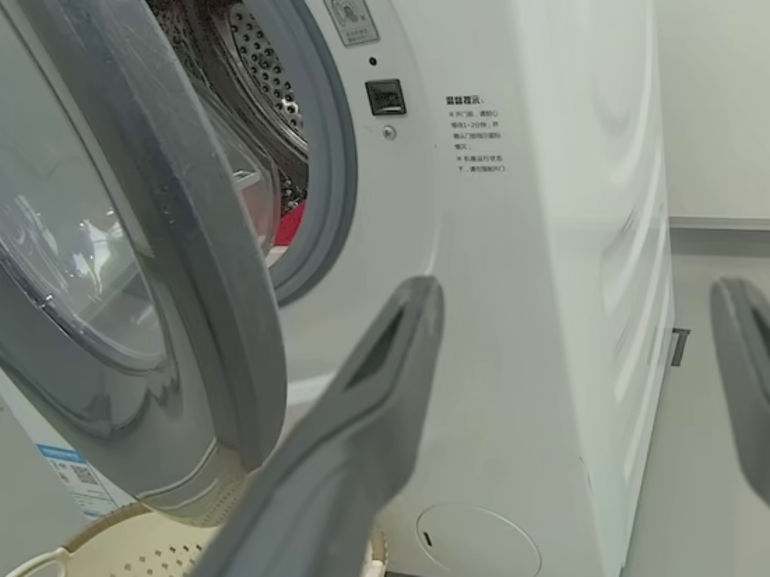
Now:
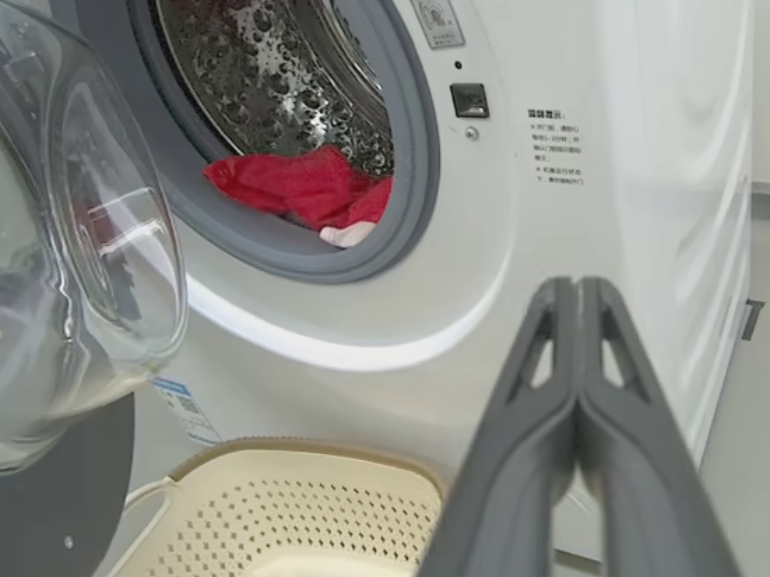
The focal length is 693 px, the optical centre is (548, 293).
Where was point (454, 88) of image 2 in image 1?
[370, 86]
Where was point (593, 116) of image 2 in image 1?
[511, 102]
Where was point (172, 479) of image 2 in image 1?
[66, 550]
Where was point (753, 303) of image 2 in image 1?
[679, 331]
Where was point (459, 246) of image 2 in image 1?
[382, 256]
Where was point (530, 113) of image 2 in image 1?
[448, 101]
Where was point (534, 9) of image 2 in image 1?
out of view
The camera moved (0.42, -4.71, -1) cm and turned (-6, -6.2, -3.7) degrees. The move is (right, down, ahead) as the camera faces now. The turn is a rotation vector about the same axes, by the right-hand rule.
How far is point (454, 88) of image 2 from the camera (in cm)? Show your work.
In image 1: (370, 86)
Lens distortion: small
With the camera's turn undone = (370, 86) rotated by (6, 6.2, 3.7) degrees = (459, 0)
Parallax in y = 0 - 88 = -88 px
Pixels from centre = 0 - 293 = -293 px
Depth = (focal length × move down - pixels from centre × move ahead) / parallax = (693 × (-4.71) - (-293) × (-1)) / (-88) = (-3264.03 - 293) / (-88) = -3557.03 / (-88) = 40.4 cm
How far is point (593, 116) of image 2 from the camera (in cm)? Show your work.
In image 1: (511, 102)
Lens distortion: small
With the camera's turn undone = (511, 102) rotated by (6, 6.2, 3.7) degrees = (601, 21)
Parallax in y = 21 - 116 = -95 px
Pixels from centre = 21 - 293 = -272 px
Depth = (focal length × move down - pixels from centre × move ahead) / parallax = (693 × (-4.71) - (-272) × (-1)) / (-95) = (-3264.03 - 272) / (-95) = -3536.03 / (-95) = 37.2 cm
